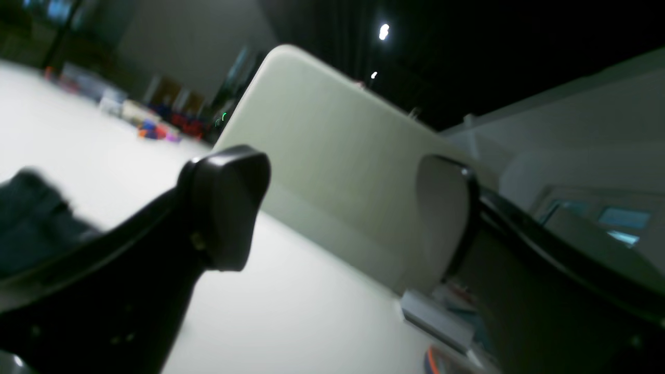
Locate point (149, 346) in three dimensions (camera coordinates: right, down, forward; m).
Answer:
(-0.042, 0.036, 0.064)

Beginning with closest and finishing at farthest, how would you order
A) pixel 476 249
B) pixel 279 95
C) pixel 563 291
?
1. pixel 563 291
2. pixel 476 249
3. pixel 279 95

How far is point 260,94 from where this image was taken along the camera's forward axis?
0.726m

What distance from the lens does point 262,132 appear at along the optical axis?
0.734 m

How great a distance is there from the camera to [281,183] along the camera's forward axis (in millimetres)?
747

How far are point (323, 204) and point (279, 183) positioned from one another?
0.128m

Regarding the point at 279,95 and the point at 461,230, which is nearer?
the point at 461,230

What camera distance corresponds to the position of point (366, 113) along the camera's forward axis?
747 millimetres

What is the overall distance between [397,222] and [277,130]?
1.320 feet

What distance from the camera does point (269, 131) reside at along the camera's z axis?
73.5 centimetres

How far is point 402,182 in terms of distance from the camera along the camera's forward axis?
769mm

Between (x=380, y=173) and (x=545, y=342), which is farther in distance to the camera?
(x=380, y=173)

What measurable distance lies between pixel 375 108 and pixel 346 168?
0.570 ft

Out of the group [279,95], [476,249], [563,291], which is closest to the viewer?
[563,291]

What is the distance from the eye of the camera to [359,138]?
2.463 feet

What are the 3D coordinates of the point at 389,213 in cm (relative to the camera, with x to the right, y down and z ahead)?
(15.3, 7.2, 77.5)

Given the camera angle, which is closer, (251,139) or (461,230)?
(461,230)

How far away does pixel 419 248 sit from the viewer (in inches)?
31.18

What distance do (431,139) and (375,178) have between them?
182 mm

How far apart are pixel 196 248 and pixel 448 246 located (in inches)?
2.76

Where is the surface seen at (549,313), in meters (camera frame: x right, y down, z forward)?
(0.042, 0.025, 0.055)

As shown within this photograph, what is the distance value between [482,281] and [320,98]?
2.344 feet

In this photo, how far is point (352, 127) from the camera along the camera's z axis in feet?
2.452
